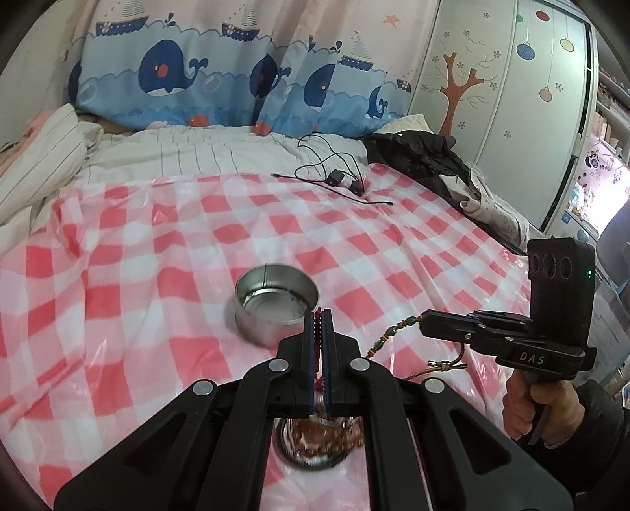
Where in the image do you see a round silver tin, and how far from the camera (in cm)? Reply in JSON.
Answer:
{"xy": [275, 298], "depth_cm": 31.8}

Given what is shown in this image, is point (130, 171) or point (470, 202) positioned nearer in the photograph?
point (130, 171)

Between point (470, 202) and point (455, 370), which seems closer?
point (455, 370)

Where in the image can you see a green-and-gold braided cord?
(387,336)

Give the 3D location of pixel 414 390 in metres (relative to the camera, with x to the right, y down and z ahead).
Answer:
(0.034, 0.044, 0.066)

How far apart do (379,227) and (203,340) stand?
427mm

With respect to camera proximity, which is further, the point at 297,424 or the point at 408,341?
the point at 408,341

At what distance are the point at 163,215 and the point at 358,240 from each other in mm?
379

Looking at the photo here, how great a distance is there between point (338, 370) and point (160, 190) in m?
0.510

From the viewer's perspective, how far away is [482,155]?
1.159m

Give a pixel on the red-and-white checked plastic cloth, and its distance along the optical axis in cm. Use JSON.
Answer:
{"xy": [138, 275], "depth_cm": 25.8}

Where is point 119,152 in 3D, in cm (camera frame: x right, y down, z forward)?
(-58.8, -31.7, 51.1)

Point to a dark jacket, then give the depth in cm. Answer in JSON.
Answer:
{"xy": [425, 157], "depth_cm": 78.3}

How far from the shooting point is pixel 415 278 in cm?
41.0

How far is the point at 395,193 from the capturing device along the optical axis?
2.420ft

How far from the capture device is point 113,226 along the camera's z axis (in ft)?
1.045

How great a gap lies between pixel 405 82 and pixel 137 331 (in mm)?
1607

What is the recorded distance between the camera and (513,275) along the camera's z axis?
1.524 feet

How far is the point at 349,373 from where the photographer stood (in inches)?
2.94

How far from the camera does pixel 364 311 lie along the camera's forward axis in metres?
0.325

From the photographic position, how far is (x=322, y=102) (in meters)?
0.870
